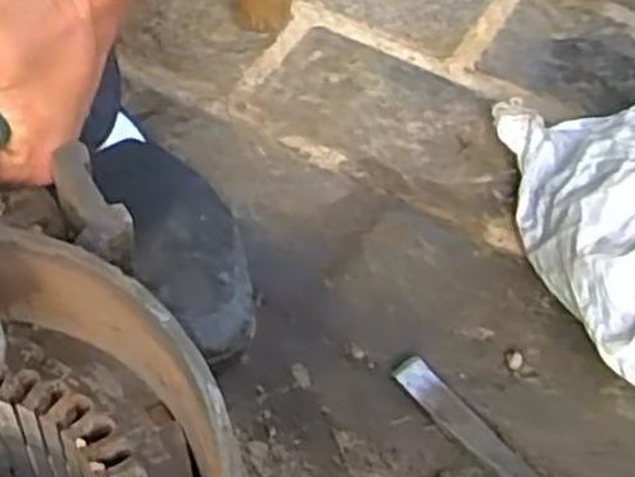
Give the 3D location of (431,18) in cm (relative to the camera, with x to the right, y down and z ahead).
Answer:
(9.0, -17.6, 74.8)

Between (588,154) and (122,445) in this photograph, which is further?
(588,154)

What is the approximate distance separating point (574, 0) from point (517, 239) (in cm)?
25.3

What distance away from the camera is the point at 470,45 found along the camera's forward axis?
0.729 meters

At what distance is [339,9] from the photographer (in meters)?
0.746

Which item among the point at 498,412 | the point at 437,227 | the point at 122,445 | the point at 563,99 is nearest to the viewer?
the point at 122,445

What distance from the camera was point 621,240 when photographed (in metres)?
0.526

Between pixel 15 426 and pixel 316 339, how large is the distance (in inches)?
9.77

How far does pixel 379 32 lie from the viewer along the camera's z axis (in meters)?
0.735

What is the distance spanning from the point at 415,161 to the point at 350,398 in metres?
0.193

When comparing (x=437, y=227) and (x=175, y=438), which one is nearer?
(x=175, y=438)

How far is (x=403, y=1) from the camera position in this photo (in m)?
0.759

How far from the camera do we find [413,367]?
54.8 centimetres

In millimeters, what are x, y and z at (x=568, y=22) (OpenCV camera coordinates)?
(197, -171, 755)

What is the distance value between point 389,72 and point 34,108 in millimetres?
407

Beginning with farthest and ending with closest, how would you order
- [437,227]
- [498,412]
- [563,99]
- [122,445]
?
[563,99], [437,227], [498,412], [122,445]

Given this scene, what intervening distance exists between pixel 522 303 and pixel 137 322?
1.103ft

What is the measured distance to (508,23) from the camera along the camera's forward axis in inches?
29.52

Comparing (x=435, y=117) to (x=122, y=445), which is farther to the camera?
(x=435, y=117)

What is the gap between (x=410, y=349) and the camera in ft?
1.840

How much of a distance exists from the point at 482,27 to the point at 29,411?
1.725 ft

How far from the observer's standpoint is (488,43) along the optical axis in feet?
2.399

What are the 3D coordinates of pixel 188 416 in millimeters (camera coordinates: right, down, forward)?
(-46, 64, 322)
